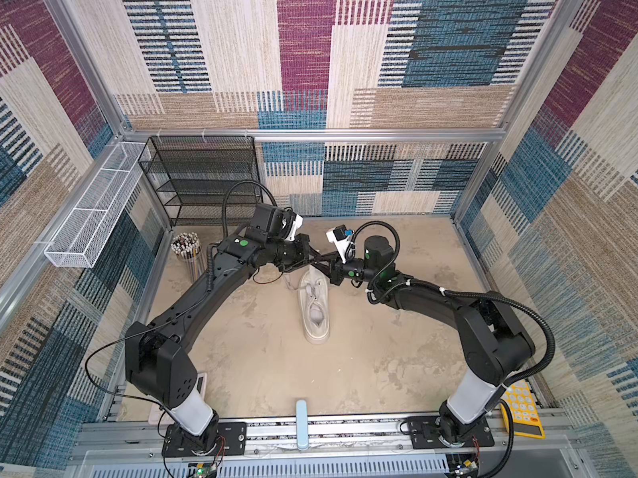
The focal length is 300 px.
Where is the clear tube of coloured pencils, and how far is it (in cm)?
(183, 244), 90.6 cm
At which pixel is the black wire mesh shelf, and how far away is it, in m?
(193, 177), 1.099 m
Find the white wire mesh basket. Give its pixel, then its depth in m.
(83, 233), 0.730 m
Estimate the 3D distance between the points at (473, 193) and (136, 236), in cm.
124.0
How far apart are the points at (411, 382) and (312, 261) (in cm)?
44.6
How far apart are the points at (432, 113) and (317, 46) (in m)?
0.407
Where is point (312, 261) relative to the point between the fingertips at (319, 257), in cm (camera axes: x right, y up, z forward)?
-2.0, -1.0, -4.2
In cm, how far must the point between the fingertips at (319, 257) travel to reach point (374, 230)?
15.2
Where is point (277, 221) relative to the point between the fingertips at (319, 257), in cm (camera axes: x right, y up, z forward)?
-9.7, 7.9, -14.5
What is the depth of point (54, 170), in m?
0.704
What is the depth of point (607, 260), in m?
0.652
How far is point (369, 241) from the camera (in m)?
0.727
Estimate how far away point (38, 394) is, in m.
0.653
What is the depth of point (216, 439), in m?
0.740
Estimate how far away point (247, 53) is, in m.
0.788
